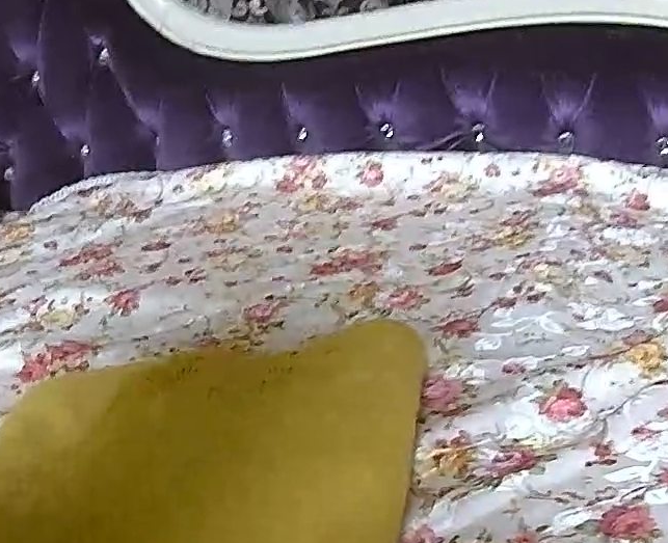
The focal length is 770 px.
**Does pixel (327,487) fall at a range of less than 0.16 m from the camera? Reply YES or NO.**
NO

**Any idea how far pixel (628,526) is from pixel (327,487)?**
around 0.112 m

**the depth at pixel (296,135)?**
around 0.802 m

